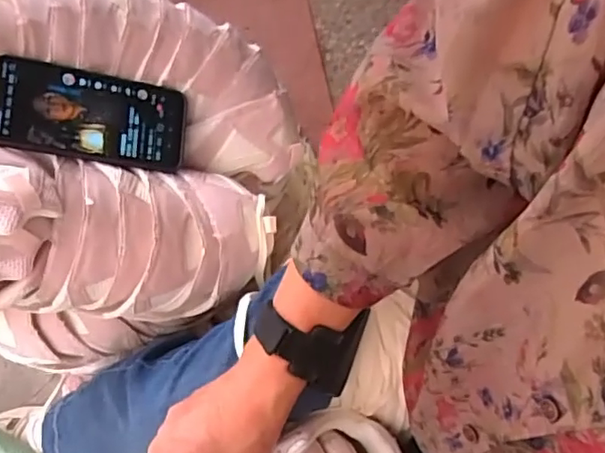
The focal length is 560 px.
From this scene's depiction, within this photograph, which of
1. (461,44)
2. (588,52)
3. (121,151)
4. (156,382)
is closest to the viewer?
(588,52)

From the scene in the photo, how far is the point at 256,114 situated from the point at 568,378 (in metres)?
0.396

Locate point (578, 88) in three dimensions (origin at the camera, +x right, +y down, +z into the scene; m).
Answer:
(0.110, -0.055, 0.238)

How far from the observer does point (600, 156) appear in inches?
8.69

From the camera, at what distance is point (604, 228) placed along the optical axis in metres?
0.242

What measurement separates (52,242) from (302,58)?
2.310 feet

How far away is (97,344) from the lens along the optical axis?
631 millimetres

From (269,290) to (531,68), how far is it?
0.268 m

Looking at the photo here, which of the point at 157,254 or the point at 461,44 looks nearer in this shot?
the point at 461,44

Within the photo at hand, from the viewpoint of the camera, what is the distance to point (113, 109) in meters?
0.514

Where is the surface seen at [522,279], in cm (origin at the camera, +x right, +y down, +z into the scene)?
(10.8, 2.7, 28.5)

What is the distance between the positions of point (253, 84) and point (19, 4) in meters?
0.222

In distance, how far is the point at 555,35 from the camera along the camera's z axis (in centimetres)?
24.6

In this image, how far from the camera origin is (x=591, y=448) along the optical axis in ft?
0.903

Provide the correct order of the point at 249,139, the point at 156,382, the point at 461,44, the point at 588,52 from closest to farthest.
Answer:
the point at 588,52
the point at 461,44
the point at 156,382
the point at 249,139

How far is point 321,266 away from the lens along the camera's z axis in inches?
13.05

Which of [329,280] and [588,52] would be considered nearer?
[588,52]

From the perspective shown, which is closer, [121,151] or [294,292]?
[294,292]

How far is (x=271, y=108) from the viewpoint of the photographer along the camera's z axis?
0.586m

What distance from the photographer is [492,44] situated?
0.268 m

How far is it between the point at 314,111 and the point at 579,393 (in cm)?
81.9

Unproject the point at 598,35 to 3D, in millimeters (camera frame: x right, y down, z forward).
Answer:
(111, -72, 227)
